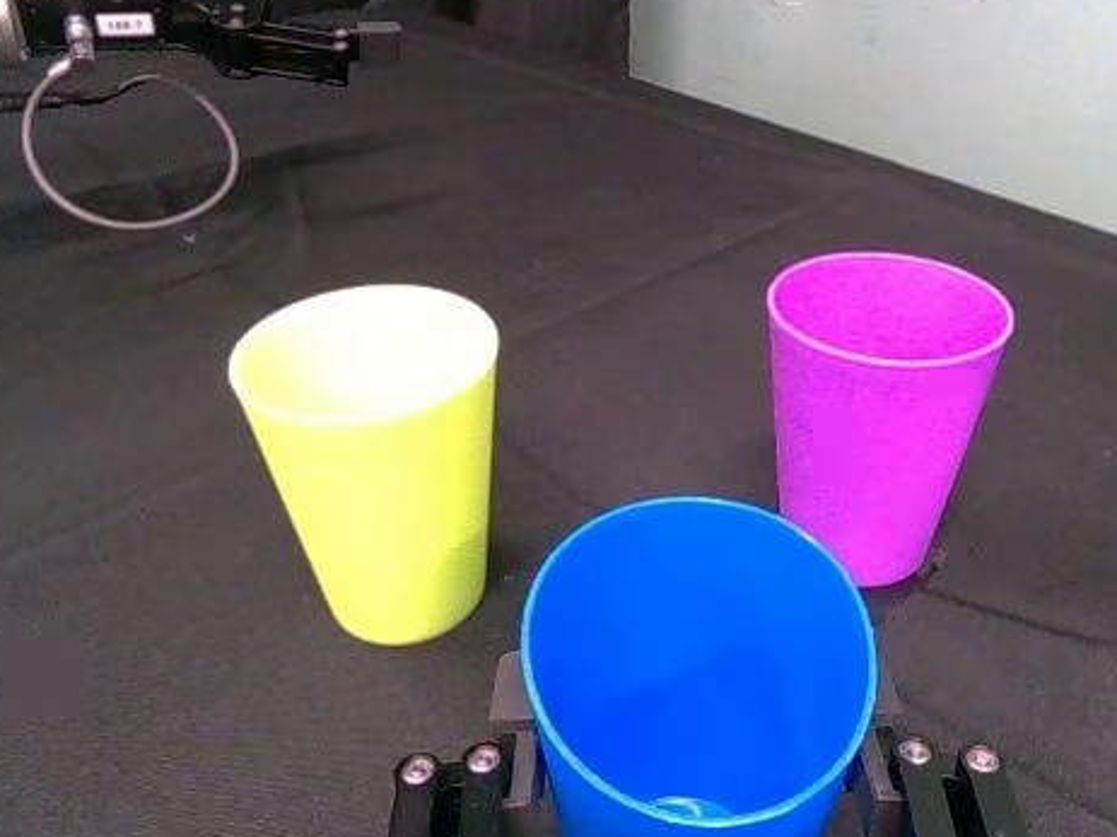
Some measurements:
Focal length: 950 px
Find the true width of the yellow-green cup at 367,454.
Roughly 54 millimetres.
I want to know how far the blue cup at 698,695 is from the camera.
Roughly 187 millimetres.
Depth to the purple cup at 889,404, please.
Roughly 230 millimetres.
Whats the length of the yellow-green cup at 367,454
Roughly 94 millimetres.
Kindly provide the distance between the purple cup at 889,404 and the yellow-green cup at 367,454.
Roughly 122 millimetres.
What's the range from the camera to the yellow-green cup at 367,454?
Roughly 209 millimetres.
